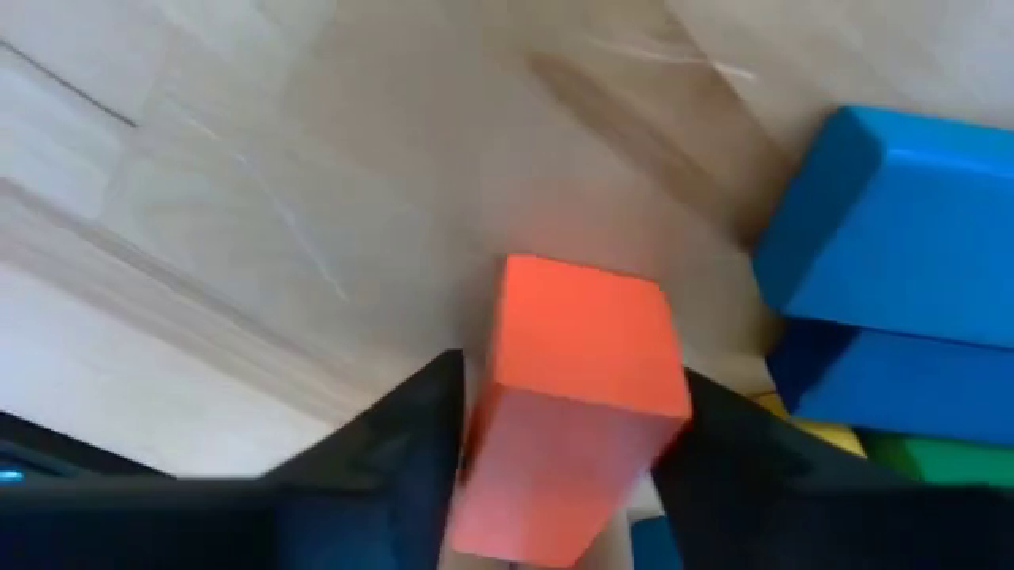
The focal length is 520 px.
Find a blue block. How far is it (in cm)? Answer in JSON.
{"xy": [881, 255], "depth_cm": 7.4}
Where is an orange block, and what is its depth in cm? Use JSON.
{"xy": [582, 412], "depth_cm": 7.6}
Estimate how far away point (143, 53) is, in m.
0.078
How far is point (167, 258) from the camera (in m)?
0.105
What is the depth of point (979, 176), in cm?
6.6
